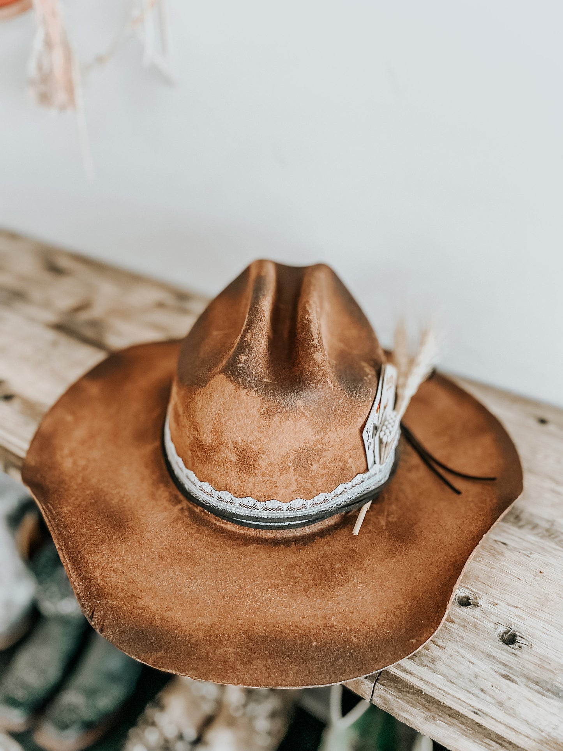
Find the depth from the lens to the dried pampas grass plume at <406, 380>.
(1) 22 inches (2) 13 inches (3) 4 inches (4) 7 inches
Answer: 1
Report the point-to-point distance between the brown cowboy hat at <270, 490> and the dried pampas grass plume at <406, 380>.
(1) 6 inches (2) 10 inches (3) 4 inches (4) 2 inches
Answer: 1
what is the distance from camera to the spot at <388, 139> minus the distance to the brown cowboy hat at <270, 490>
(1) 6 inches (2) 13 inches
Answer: 1
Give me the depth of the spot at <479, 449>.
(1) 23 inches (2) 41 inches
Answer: 1
